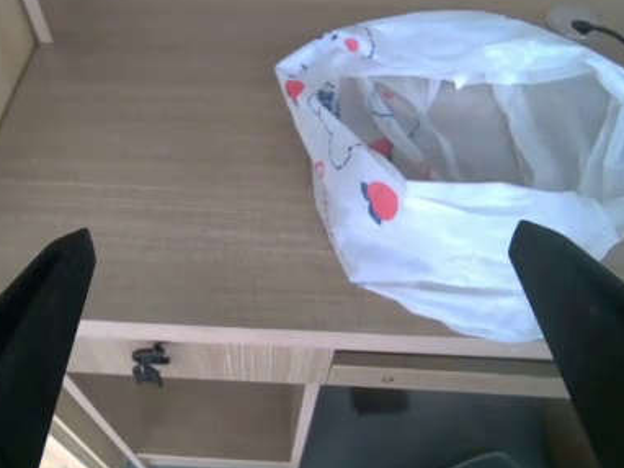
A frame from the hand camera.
Which half of the picture (right or left) would you mask so that the bag at pixel column 476, row 126 disappears? Return JSON. Answer: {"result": "right"}
Where would you grab the drawer handle, its left or right side, to pull it in toward the middle of the image? Return JSON. Answer: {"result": "right"}
If a hook dragged the drawer handle horizontally until it reached the nearer side edge of the picture, would it move left or right? Return JSON. Answer: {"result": "left"}
